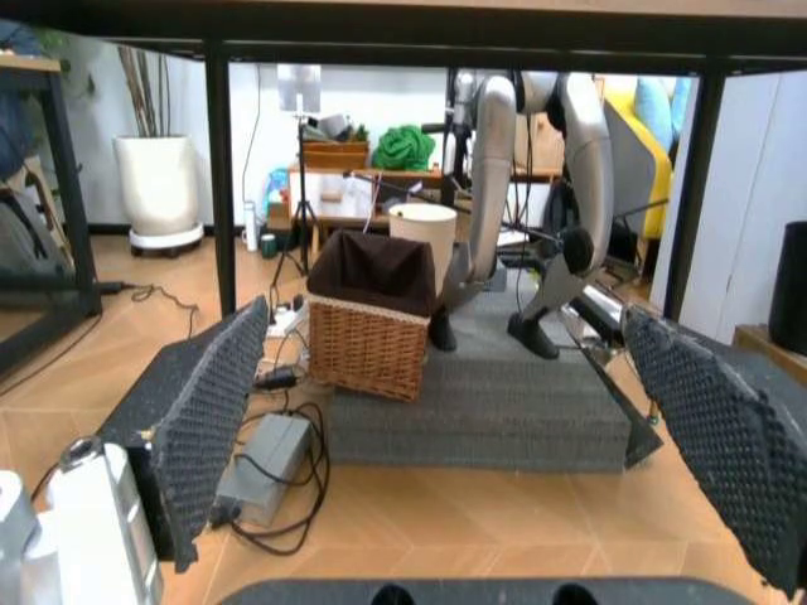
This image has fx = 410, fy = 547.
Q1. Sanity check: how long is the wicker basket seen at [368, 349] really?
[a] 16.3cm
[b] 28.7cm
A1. [b] 28.7cm

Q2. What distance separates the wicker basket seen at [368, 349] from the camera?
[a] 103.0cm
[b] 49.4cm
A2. [a] 103.0cm

